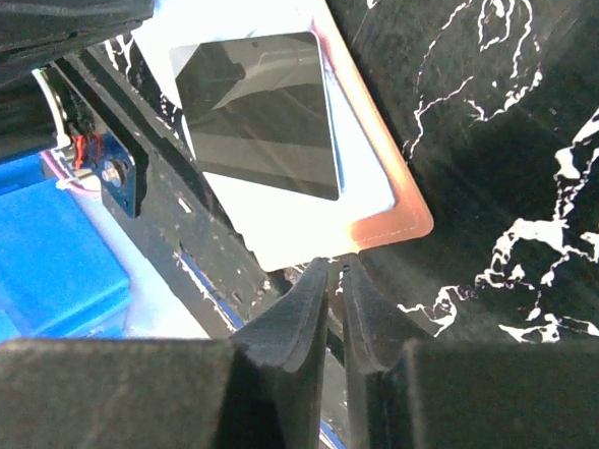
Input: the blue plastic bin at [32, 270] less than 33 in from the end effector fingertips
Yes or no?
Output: yes
